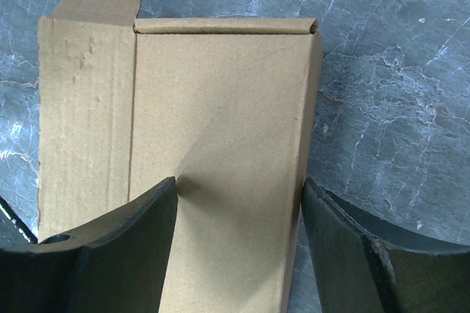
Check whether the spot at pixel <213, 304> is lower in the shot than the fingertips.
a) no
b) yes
b
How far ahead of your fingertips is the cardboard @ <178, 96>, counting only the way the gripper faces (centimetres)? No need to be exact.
3 centimetres
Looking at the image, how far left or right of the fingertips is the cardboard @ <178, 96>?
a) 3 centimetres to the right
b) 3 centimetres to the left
b
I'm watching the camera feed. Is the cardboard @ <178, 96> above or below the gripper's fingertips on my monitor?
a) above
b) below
a
